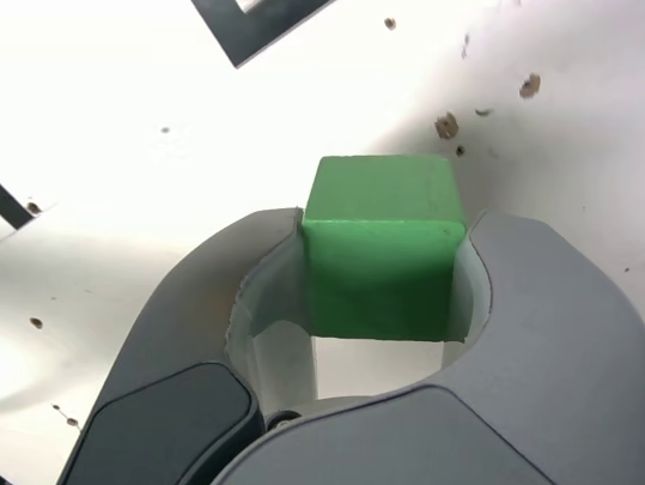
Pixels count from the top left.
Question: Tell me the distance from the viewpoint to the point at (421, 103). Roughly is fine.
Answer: 23 cm.

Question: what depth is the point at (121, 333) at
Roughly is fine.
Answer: 34 cm.

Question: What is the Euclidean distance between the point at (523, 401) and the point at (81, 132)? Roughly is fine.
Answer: 27 cm.

